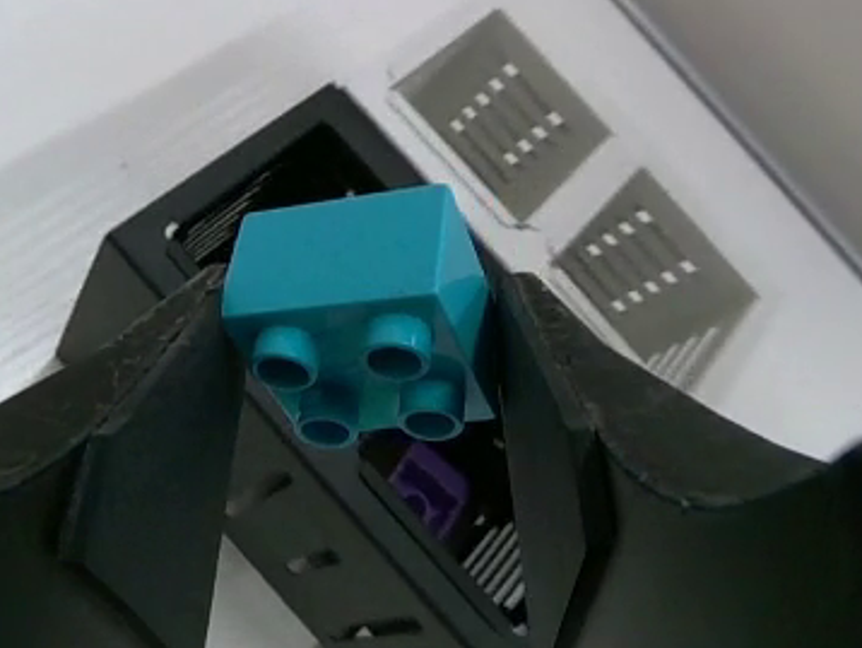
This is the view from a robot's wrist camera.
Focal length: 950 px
Q: Which statement about distance from the camera is false: the teal brick seen at (352, 283) is nearer or the purple brick seen at (434, 495) is nearer?
A: the purple brick is nearer
Q: Suppose the black bin seen at (258, 157) gets bumped leftward in the photo. Does that move it toward the centre?
A: no
